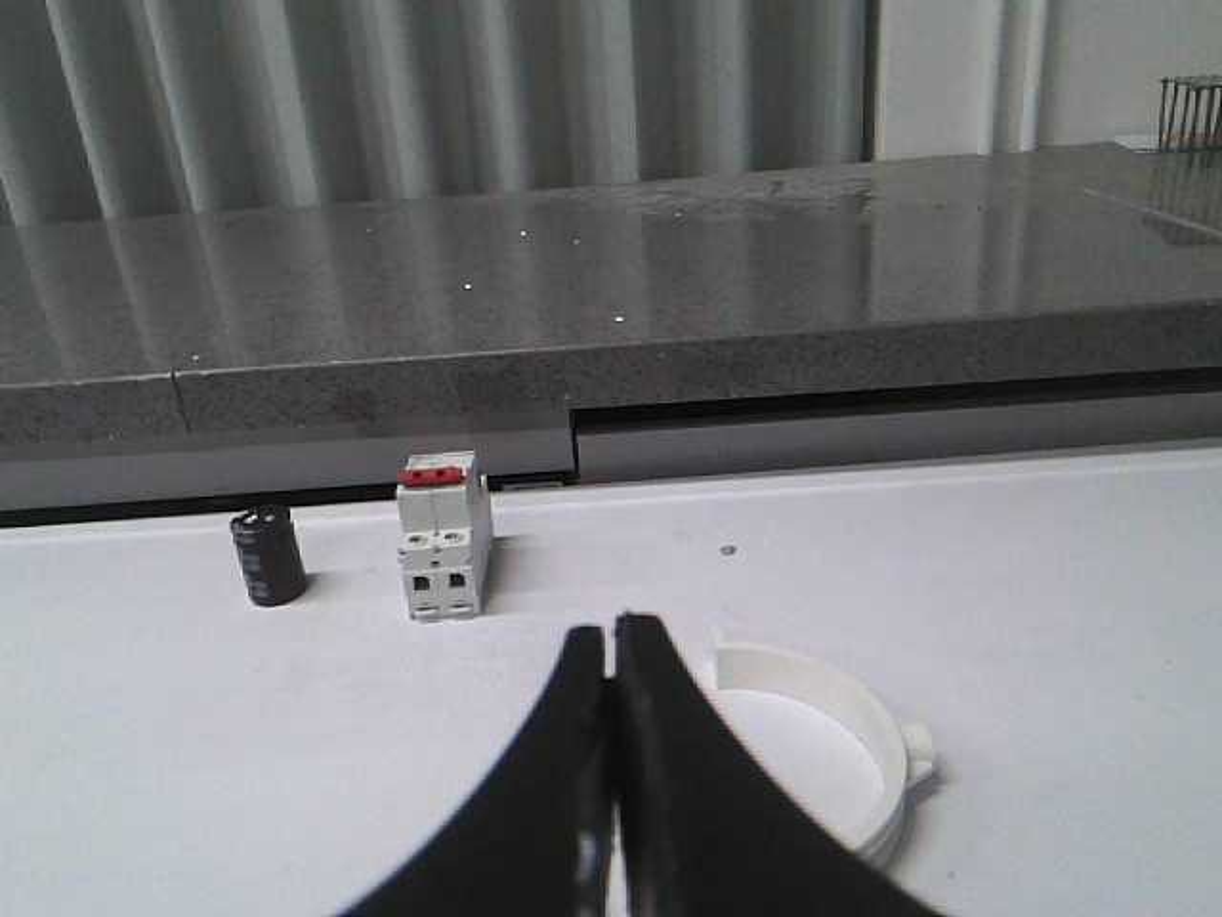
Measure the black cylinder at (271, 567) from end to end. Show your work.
Actual size ≈ 5.2 cm
Edge pixels: (256, 507), (280, 603)
Size in the image = sqrt((280 - 256)^2 + (603 - 507)^2) = 99 px
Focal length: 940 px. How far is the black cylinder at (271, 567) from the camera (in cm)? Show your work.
Distance from the camera = focal length * actual size / size in the image = 940 * 5.2 / 99 = 49.4 cm
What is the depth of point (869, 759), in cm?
36.7
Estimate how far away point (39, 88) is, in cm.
104.1
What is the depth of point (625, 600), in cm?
47.8
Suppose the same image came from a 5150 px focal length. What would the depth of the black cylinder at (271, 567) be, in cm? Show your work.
Distance from the camera = focal length * actual size / size in the image = 5150 * 5.2 / 99 = 270.5 cm
